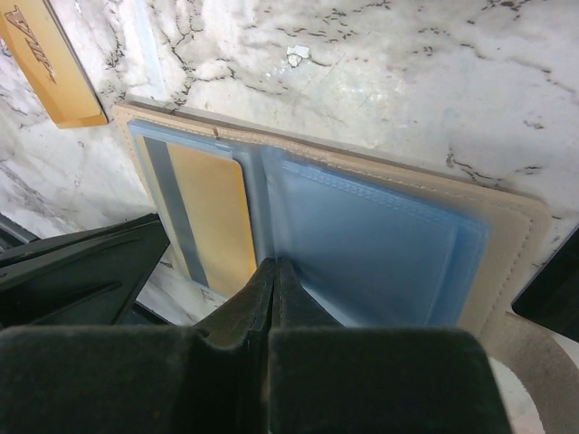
How far would my fingertips travel in a straight line to get to the gold VIP card near (33, 35) (inches)?
Answer: Roughly 6.0 inches.
